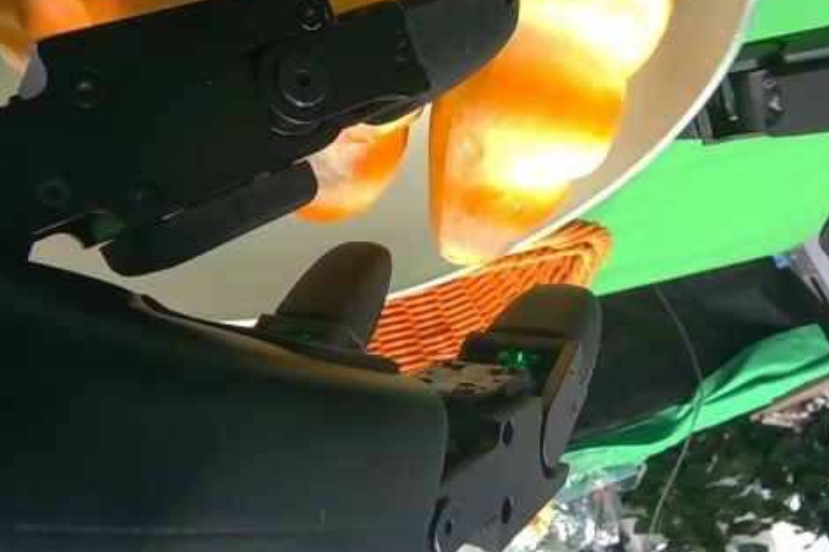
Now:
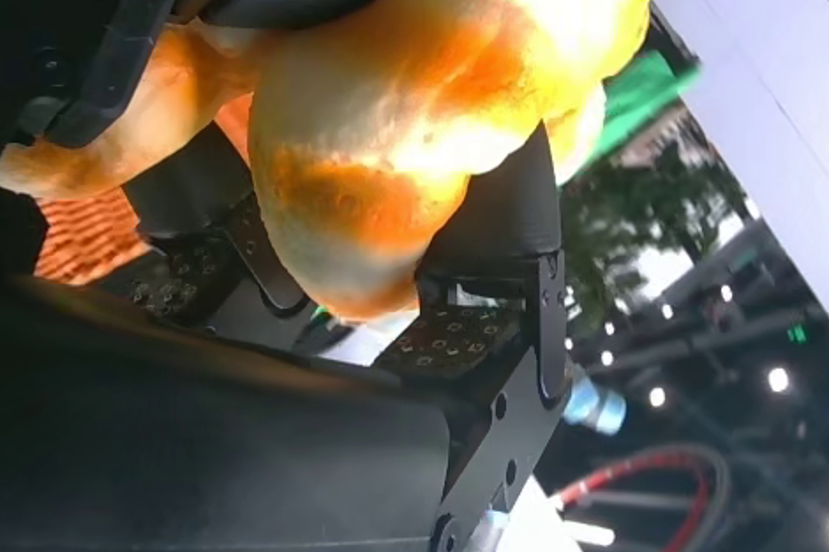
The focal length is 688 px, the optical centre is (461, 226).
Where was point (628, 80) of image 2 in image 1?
[780, 349]
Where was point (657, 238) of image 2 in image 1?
[794, 513]
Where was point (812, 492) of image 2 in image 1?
out of view
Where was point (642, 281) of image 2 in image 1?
out of view
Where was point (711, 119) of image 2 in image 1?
out of view
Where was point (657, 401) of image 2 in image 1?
out of view
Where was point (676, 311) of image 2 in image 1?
out of view
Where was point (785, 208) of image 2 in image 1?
out of view
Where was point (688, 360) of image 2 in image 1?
out of view
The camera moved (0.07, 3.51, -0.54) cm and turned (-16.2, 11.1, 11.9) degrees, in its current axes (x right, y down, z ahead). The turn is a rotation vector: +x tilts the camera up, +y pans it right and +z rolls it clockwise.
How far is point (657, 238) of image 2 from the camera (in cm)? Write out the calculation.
Match in image 1: (794, 513)
Lens distortion: small
With the camera's turn undone = (794, 513) rotated by (16.2, -11.1, -11.9) degrees = (654, 241)
Parallax in x = 654 − 657 = -3 px, too small to triangulate
Depth by eye ≈ 442.1 cm
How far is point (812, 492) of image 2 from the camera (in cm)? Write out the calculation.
Match in image 1: out of view, so can't triangulate
Depth by eye ≈ 383.0 cm
